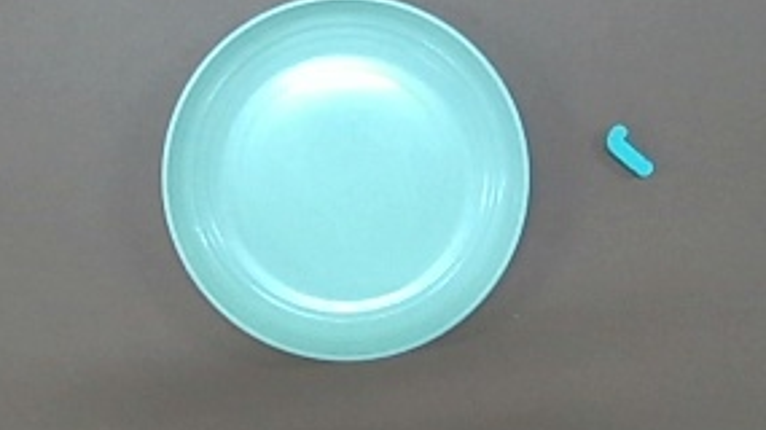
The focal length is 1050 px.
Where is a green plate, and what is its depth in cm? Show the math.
Pixel: (342, 173)
Endpoints: (162, 178), (530, 178)
Size in pixels = 530 - 162 = 368 px
Actual size ≈ 19.8 cm
Distance = focal length * actual size / size in pixels = 1050 * 19.8 / 368 = 56.5 cm
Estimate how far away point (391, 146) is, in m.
0.579
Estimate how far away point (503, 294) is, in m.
0.594
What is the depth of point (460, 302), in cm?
57.1
